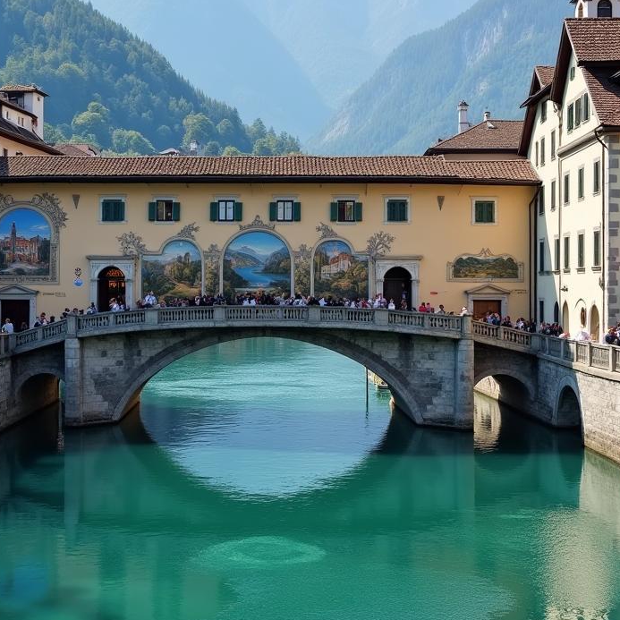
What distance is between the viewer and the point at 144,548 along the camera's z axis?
2658cm

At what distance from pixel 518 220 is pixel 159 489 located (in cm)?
2271

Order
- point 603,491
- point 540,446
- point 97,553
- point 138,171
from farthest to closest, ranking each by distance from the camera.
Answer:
1. point 138,171
2. point 540,446
3. point 603,491
4. point 97,553

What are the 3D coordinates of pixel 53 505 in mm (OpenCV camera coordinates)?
(-7884, 6005, 30831)

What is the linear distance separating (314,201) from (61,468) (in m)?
17.6

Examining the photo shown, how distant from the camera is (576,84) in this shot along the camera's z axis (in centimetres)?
4089

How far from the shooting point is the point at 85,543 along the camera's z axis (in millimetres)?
26842

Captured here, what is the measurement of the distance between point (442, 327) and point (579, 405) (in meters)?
5.98

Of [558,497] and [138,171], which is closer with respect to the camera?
[558,497]

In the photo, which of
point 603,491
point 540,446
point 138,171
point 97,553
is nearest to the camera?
point 97,553

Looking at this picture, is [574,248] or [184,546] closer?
[184,546]

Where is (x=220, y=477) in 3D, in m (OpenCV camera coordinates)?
(-3.09, 5.75, 34.79)

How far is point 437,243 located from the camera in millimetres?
46746

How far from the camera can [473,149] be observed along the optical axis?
60.2 meters

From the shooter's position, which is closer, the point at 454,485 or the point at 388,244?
the point at 454,485

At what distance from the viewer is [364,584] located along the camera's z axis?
2369 cm

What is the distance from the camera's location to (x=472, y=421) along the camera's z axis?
134ft

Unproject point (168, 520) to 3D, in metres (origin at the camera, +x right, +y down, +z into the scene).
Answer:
(-4.15, 6.15, 29.60)

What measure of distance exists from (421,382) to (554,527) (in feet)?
44.2

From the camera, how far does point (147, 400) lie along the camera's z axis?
51252 mm

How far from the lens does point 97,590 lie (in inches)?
901

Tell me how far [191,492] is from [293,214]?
17.2m

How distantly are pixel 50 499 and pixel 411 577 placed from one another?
12756 mm
